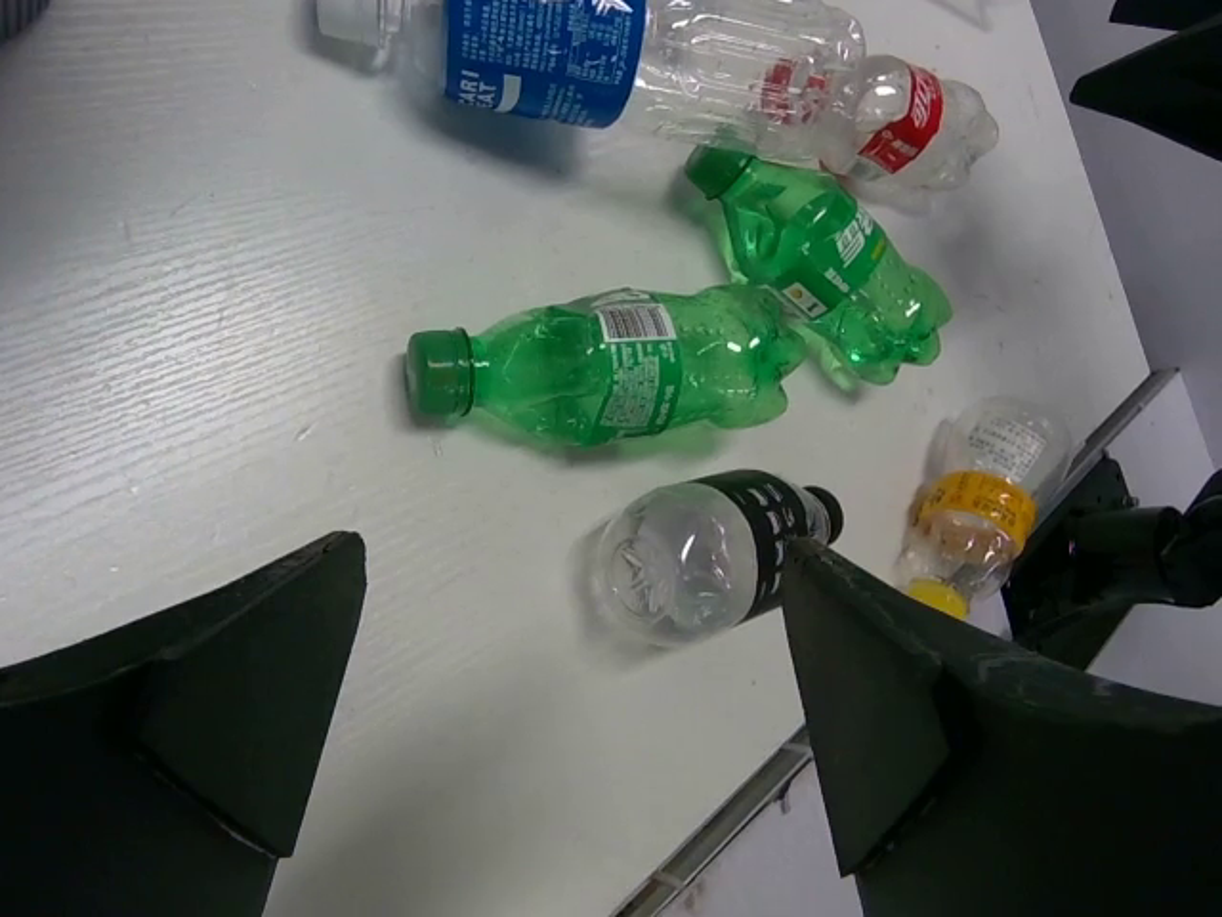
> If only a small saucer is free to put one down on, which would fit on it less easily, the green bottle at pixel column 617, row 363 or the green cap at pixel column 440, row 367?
The green bottle.
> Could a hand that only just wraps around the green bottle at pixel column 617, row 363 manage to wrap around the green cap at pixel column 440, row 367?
Yes.
